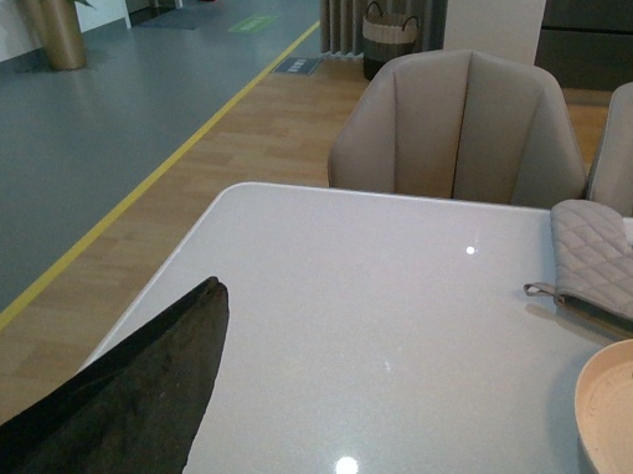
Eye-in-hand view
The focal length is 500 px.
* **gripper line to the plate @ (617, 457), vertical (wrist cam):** 34.5 cm down
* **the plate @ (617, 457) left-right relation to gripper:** right
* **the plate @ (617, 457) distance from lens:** 43.0 cm
